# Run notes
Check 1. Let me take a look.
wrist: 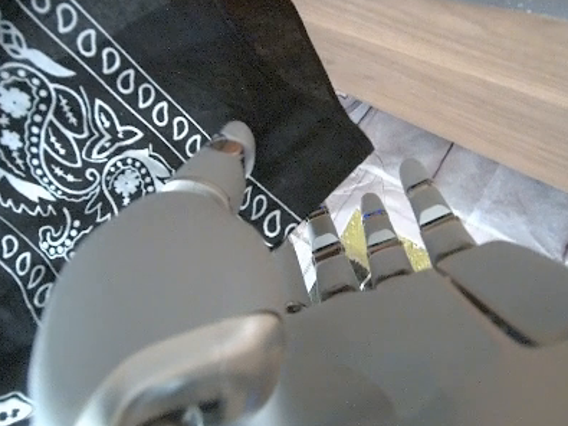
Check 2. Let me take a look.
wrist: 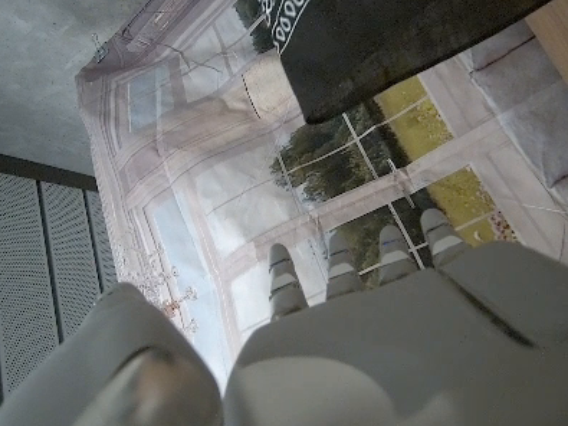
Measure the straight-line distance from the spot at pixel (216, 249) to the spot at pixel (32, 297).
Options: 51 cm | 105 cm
105 cm
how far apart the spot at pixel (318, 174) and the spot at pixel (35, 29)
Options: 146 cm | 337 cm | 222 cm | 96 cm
96 cm
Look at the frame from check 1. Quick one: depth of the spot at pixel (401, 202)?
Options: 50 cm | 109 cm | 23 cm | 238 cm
50 cm
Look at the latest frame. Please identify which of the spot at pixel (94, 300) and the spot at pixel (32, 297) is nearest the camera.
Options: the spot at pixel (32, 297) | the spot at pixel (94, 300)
the spot at pixel (32, 297)
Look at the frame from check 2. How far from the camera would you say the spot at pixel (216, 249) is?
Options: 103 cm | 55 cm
55 cm
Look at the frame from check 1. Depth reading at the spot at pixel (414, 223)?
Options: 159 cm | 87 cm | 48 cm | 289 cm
48 cm
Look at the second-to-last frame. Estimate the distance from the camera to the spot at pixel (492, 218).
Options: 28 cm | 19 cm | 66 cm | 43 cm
43 cm
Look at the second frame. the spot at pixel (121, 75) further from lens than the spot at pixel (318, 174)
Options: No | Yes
Yes
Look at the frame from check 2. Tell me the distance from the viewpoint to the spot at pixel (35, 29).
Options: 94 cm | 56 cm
94 cm
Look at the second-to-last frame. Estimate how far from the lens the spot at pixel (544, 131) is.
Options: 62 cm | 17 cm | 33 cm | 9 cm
33 cm
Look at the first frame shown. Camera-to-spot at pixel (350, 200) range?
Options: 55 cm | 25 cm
55 cm
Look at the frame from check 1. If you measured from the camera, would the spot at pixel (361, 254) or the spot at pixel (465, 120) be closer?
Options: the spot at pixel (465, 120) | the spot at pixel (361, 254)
the spot at pixel (465, 120)
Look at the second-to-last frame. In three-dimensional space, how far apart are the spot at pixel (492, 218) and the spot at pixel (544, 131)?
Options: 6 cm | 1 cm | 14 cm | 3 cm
14 cm
